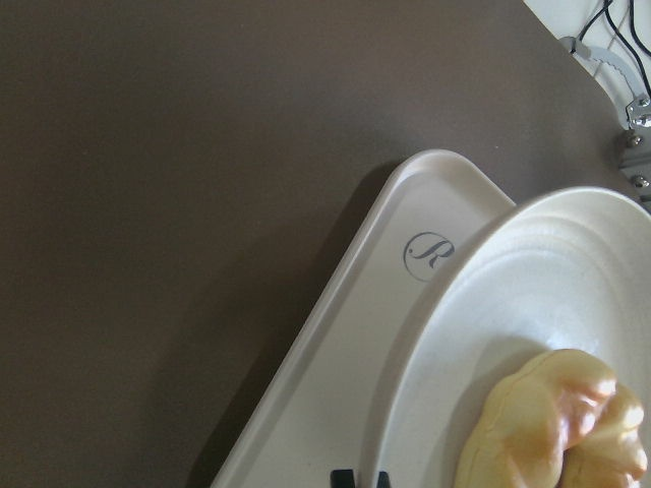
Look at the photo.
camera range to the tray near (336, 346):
21.8cm
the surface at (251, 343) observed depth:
20.4cm
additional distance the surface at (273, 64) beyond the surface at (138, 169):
2.9cm
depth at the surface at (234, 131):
20.7cm
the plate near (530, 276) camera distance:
20.5cm
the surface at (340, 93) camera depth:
23.4cm
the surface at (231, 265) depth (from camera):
20.3cm
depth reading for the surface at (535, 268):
20.6cm
